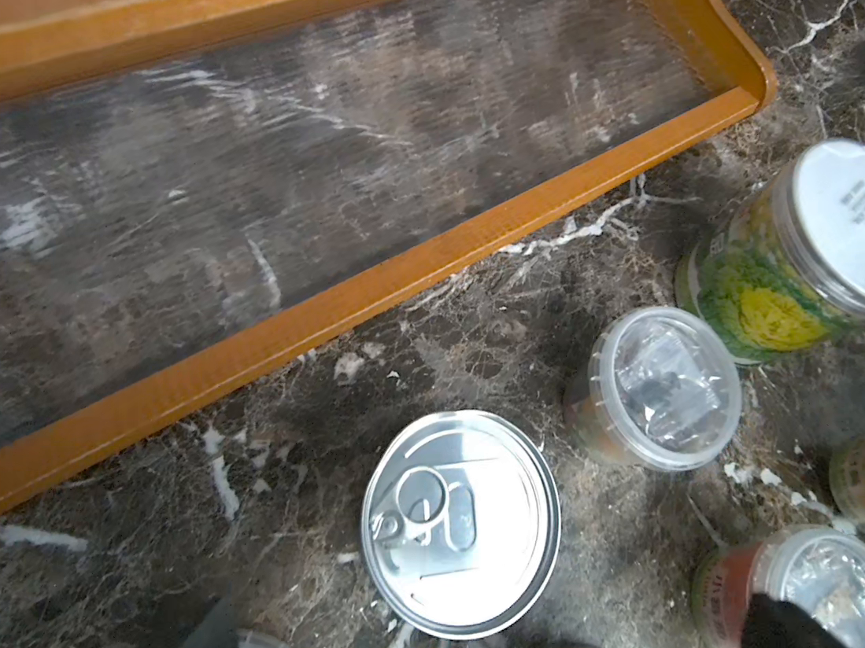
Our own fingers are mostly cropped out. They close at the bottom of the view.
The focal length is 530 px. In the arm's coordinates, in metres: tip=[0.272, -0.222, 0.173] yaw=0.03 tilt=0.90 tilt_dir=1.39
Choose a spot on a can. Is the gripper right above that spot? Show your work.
Can: at (460, 521)
Going straight down, the gripper lands at: (420, 598)
Offset right in the image ≈ 0.014 m
Offset up in the image ≈ 0.025 m
Image right, in the arm's axes = (cos(yaw), sin(yaw)) = (cos(0.03), sin(0.03)) = (1.000, 0.030)
Image up, in the arm's axes = (-sin(yaw), cos(yaw)) = (-0.030, 1.000)
Move = offset right × image right + offset up × image up = 0.014 × (1.000, 0.030) + 0.025 × (-0.030, 1.000) = (0.013, 0.025) m
Goal = tip + move = (0.272, -0.222) + (0.013, 0.025) = (0.285, -0.197) m
Length of the move = √(0.013² + 0.025²) = 0.028 m
Lined up (within 0.02 m)? 0.028 ≥ 0.02, so no
